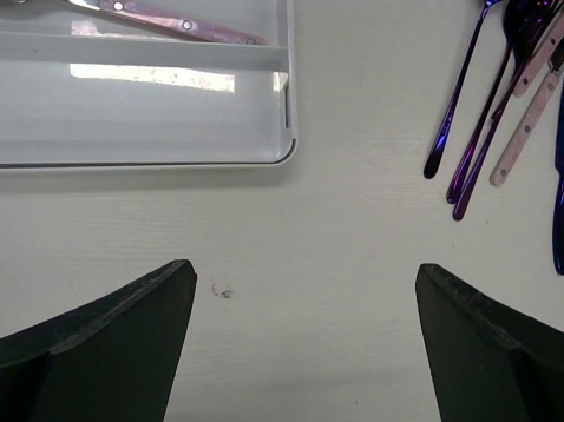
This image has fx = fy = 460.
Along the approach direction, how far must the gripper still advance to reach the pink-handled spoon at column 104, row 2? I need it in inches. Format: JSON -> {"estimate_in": 9}
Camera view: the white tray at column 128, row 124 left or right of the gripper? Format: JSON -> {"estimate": "left"}
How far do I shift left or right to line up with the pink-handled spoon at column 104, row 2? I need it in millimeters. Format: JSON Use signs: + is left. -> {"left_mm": 145}
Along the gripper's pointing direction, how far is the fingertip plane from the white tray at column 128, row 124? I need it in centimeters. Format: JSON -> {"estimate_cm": 18}
